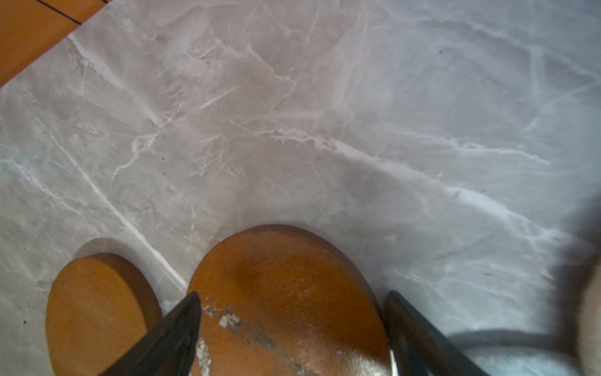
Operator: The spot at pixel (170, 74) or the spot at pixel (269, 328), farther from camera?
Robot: the spot at pixel (170, 74)
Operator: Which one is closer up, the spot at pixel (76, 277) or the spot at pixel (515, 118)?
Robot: Looks like the spot at pixel (515, 118).
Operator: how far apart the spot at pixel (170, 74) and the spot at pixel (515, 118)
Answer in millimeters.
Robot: Around 180 mm, point to point.
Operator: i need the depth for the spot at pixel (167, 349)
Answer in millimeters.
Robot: Somewhere near 71 mm.
